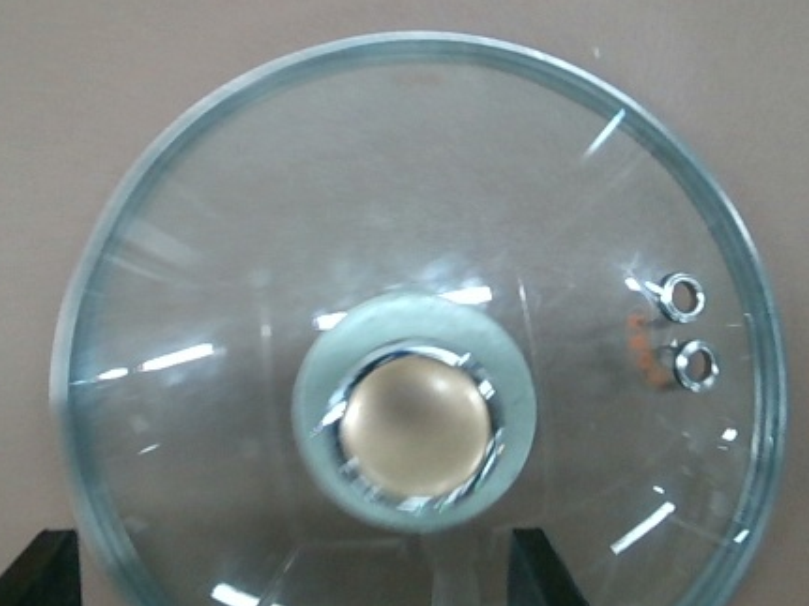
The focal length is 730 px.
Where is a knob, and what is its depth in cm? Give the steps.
Pixel: (415, 423)
Edge pixels: (293, 411), (535, 411)
Span in pixels = 535 - 293 = 242 px
True span ≈ 7.4 cm
Distance from the camera = focal length · true span / span in pixels = 730 · 7.4 / 242 = 22.3 cm
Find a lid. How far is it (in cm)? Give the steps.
Pixel: (205, 301)
Edge pixels: (51, 373), (785, 373)
Span in pixels = 785 - 51 = 734 px
True span ≈ 24.7 cm
Distance from the camera = focal length · true span / span in pixels = 730 · 24.7 / 734 = 24.6 cm
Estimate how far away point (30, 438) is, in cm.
25.4
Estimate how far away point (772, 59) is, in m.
0.237
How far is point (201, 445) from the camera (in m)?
0.249
